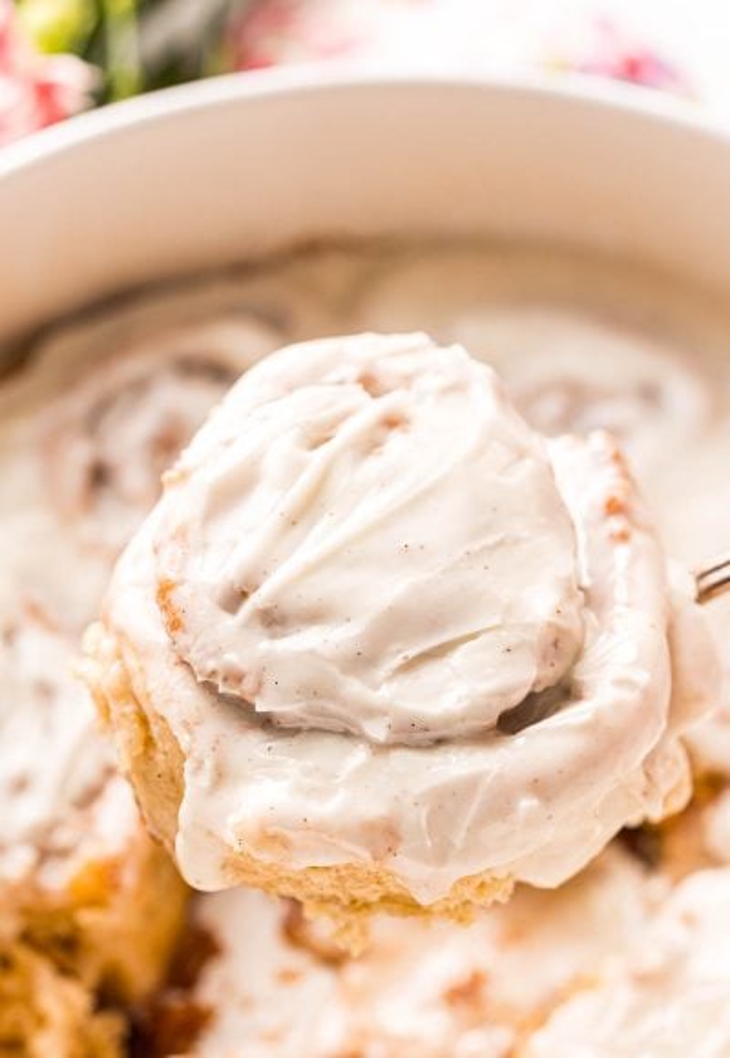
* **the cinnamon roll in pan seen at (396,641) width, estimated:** 83 mm
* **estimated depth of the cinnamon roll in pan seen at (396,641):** 358 mm
